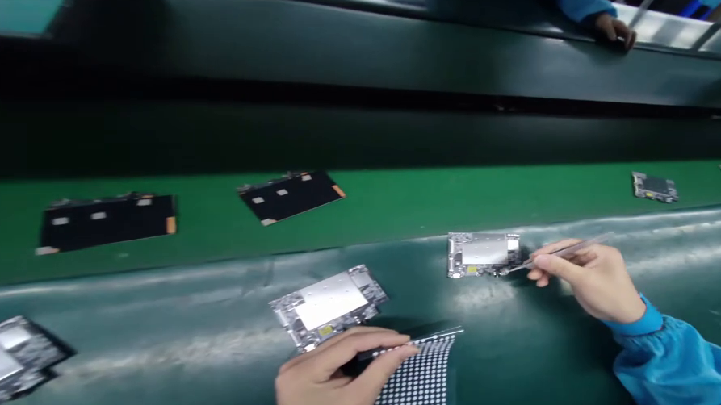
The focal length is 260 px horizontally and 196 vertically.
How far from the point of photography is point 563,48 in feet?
1.777

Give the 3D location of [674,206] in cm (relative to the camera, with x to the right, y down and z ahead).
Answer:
(51.2, -0.5, 27.0)

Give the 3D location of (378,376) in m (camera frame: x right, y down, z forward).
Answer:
(0.009, 0.179, 0.197)

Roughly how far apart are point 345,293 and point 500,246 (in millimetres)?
186

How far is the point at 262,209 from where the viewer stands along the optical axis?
0.369m

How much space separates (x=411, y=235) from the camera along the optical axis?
1.029ft

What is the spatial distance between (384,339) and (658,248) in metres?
0.416

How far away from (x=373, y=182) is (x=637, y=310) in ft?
1.166

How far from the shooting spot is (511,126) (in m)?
0.439

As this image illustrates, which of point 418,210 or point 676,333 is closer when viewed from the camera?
point 676,333

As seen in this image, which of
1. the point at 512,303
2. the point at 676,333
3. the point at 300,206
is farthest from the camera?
the point at 300,206

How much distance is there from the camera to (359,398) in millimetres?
188

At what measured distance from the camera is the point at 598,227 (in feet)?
0.878

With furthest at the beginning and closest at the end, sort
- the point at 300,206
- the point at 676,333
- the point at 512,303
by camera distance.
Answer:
the point at 300,206 → the point at 512,303 → the point at 676,333

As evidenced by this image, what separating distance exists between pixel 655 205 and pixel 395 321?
47.0 centimetres

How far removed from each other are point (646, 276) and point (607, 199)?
168 millimetres

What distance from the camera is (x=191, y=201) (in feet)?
1.292

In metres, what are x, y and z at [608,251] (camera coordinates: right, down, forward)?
(0.228, 0.059, 0.175)

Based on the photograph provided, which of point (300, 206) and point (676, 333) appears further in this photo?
point (300, 206)

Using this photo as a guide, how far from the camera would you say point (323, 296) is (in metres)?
0.294

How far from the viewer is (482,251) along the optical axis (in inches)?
11.03

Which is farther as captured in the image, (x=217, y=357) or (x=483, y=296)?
(x=217, y=357)

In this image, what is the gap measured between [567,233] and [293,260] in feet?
1.087
